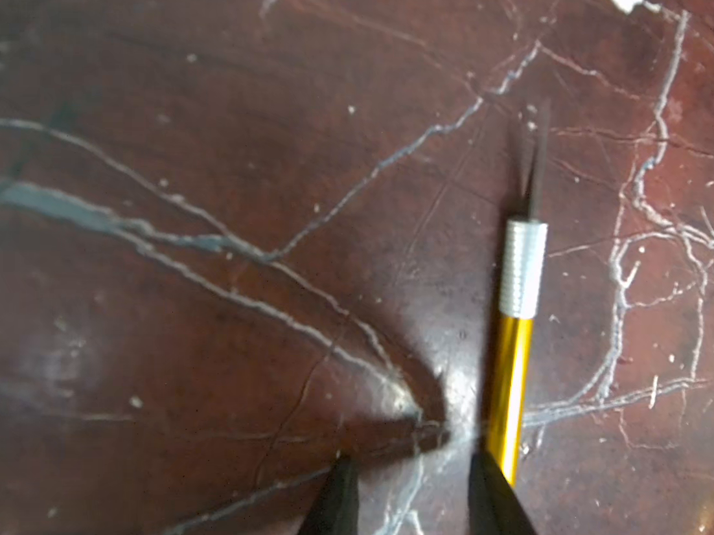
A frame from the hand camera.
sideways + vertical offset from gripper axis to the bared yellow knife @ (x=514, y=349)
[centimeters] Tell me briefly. Roughly 2.4 cm to the right and 1.8 cm up.
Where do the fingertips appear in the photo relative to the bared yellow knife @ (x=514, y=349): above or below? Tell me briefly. In the photo, the fingertips are below the bared yellow knife @ (x=514, y=349).
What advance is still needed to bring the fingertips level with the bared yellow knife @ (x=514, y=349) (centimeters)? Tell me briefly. About 1.6 cm, forward only.
